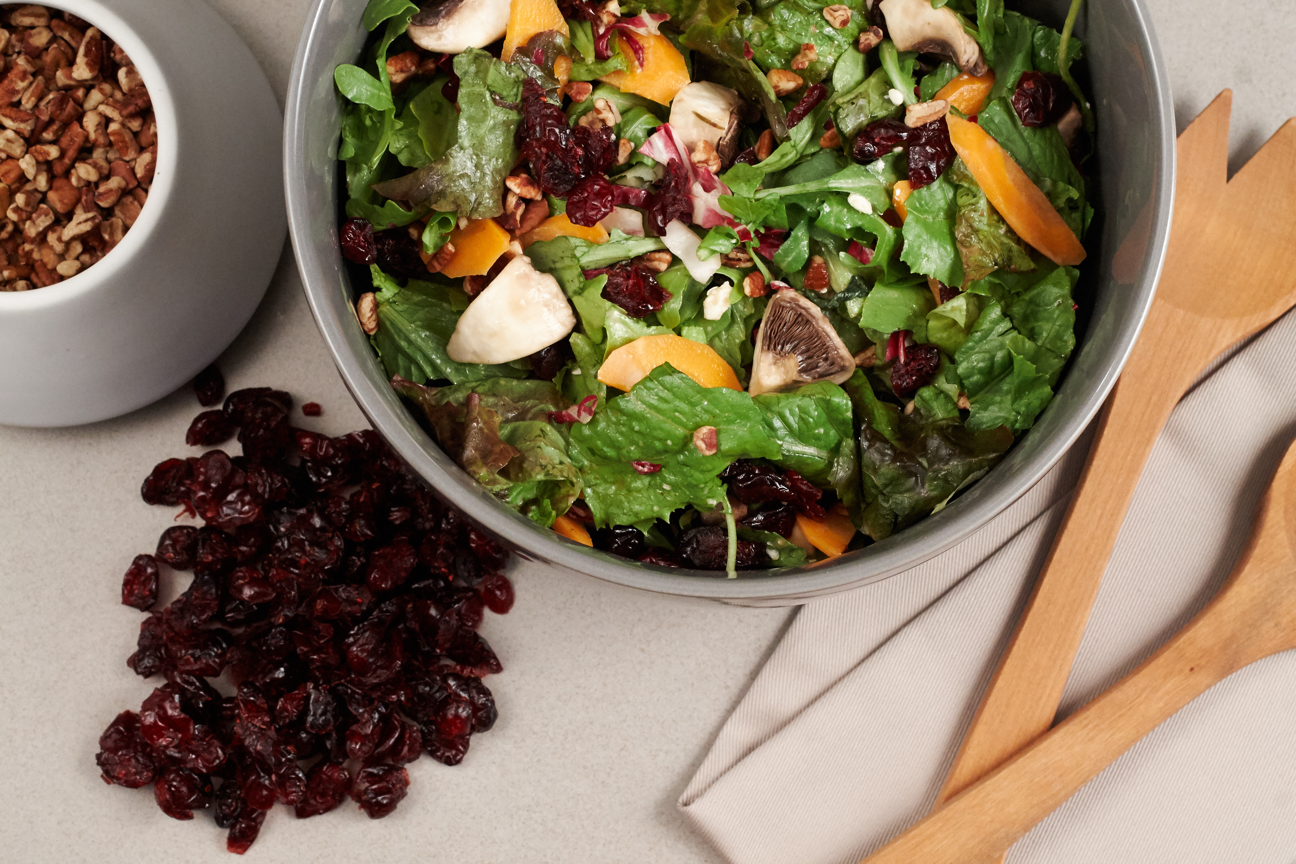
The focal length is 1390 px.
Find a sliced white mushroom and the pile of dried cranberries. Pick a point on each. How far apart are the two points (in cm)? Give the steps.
Sliced white mushroom: pixel (512, 316), depth ≈ 36.5 cm
Pile of dried cranberries: pixel (302, 625), depth ≈ 47.1 cm
Offset across the image ≈ 12.6 cm
Depth offset = 47.1 - 36.5 = 10.6 cm
Total distance = sqrt(offset across the image^2 + depth offset^2) = sqrt(12.6^2 + 10.6^2) = 16.5 cm
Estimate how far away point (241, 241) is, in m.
0.449
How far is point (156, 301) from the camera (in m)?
0.433
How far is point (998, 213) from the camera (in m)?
0.372
